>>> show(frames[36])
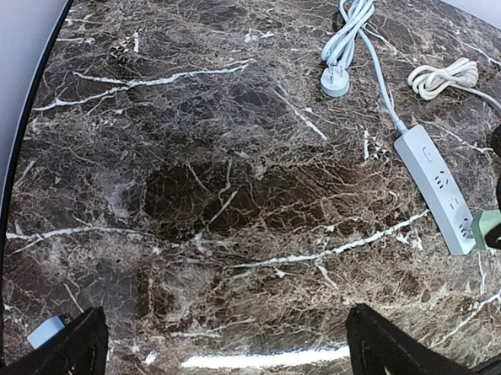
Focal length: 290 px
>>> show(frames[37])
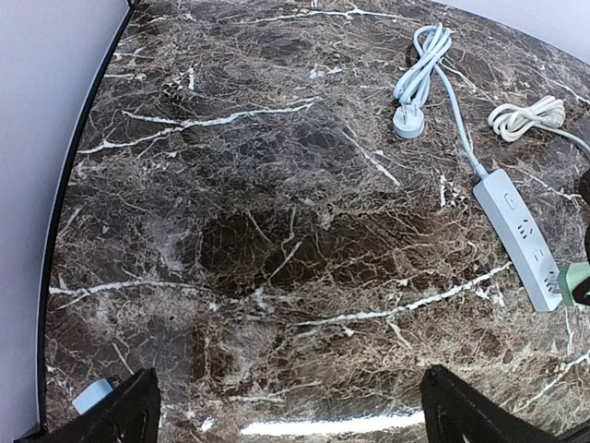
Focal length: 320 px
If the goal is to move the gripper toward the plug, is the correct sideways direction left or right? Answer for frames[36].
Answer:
right
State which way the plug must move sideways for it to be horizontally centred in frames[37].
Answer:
left
